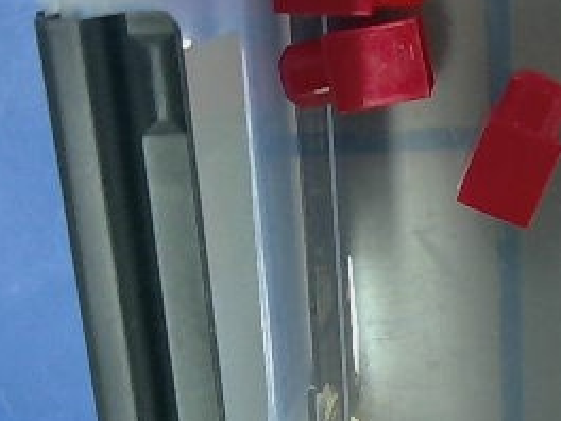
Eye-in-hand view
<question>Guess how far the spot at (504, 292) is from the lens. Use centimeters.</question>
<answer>Approximately 42.1 cm.</answer>
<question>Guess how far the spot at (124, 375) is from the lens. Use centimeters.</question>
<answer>Approximately 26.3 cm.</answer>
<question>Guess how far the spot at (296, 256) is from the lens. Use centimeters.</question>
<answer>Approximately 42.6 cm.</answer>
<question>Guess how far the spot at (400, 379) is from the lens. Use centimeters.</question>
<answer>Approximately 44.1 cm.</answer>
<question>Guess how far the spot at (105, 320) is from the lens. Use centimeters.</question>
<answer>Approximately 25.9 cm.</answer>
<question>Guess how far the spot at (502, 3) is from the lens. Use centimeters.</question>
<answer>Approximately 38.7 cm.</answer>
